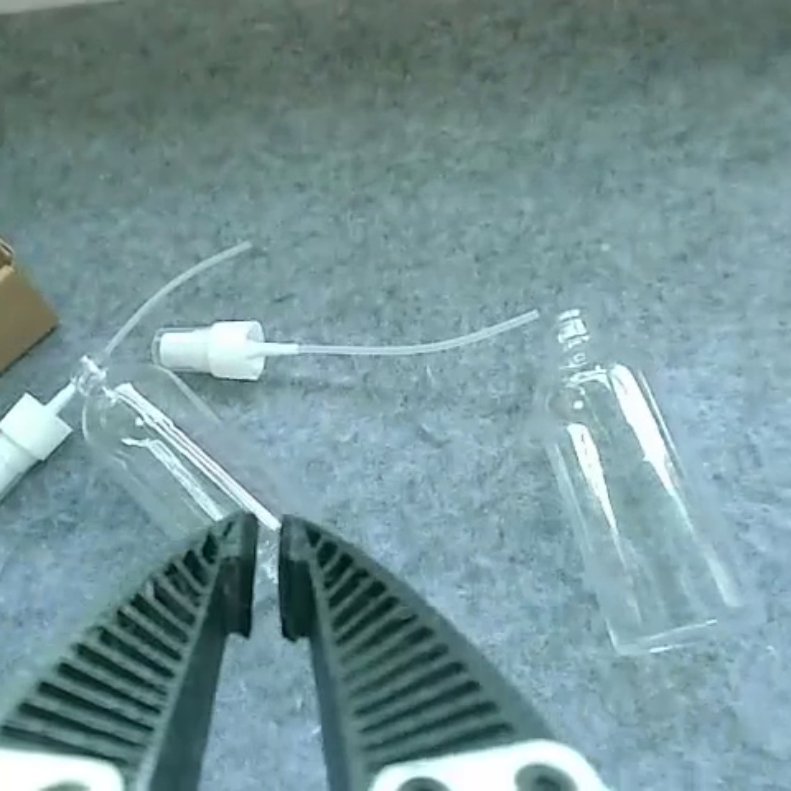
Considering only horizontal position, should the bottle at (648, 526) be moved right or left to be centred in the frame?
left
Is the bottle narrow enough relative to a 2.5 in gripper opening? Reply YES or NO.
YES
